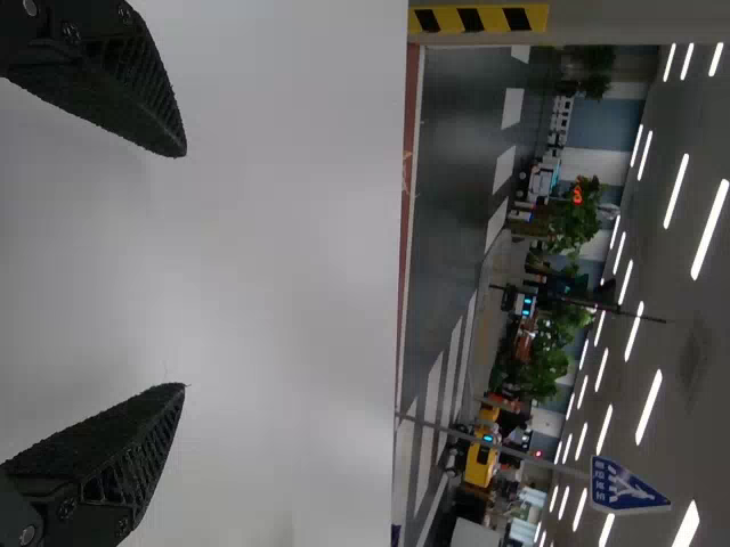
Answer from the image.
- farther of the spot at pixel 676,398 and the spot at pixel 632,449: The spot at pixel 632,449
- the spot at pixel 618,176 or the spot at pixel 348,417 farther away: The spot at pixel 618,176
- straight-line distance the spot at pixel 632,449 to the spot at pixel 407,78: 6.18 m
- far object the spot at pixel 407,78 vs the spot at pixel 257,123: The spot at pixel 407,78
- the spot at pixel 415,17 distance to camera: 1.96 m
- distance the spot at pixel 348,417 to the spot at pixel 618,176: 11.65 m
